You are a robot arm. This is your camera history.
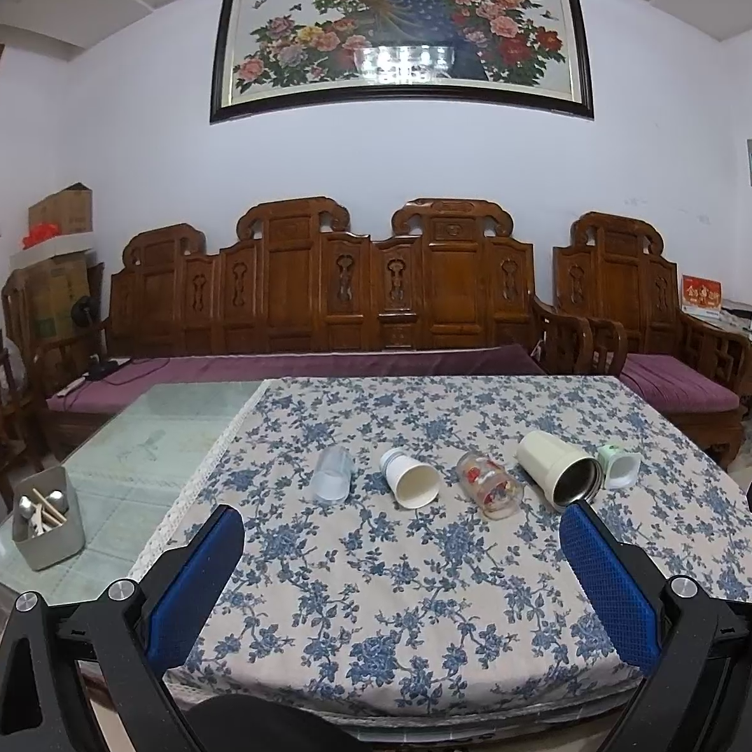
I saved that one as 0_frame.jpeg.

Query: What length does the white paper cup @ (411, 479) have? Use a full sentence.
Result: The estimated length of the white paper cup @ (411, 479) is 3.7 inches.
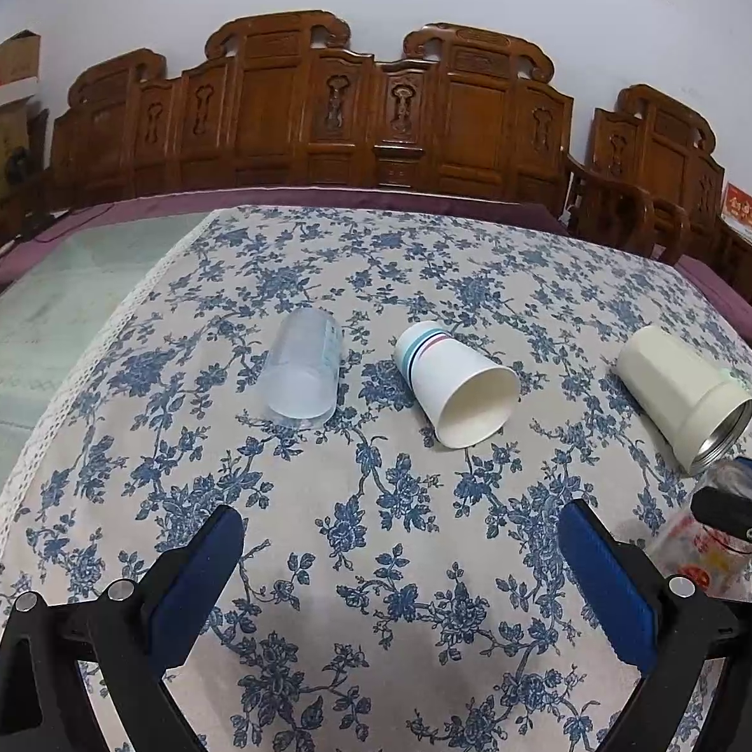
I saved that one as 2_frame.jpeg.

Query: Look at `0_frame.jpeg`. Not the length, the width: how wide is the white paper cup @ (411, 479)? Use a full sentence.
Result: For the white paper cup @ (411, 479), the width is 2.6 inches.
